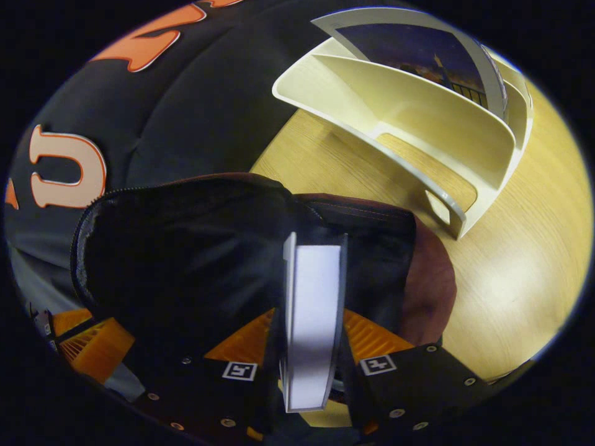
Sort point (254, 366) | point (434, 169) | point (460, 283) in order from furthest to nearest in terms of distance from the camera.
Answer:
point (434, 169), point (460, 283), point (254, 366)

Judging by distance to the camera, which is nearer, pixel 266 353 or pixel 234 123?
pixel 266 353

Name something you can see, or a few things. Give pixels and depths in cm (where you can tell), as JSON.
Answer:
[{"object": "bookshelf", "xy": [424, 123]}, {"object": "white book", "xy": [312, 303], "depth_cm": 11.0}]

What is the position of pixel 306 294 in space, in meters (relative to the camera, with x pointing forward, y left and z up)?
(0.111, -0.006, -0.048)

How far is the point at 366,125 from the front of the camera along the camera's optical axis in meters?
0.288

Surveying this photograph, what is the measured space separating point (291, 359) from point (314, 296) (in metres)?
0.051

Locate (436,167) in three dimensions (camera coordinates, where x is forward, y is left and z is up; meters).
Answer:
(0.228, -0.201, 0.092)

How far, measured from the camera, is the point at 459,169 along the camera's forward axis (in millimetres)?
201

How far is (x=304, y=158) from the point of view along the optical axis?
1.390 ft

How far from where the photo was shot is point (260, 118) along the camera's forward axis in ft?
1.335

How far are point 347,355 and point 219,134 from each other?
1.564 ft

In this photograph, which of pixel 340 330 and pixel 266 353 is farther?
pixel 340 330

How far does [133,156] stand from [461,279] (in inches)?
24.91

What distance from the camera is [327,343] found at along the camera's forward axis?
0.103m

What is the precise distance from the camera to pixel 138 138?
277 millimetres

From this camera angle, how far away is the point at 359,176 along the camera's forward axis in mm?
327

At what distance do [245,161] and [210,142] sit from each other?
120mm

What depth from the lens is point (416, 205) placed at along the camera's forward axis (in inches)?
9.86
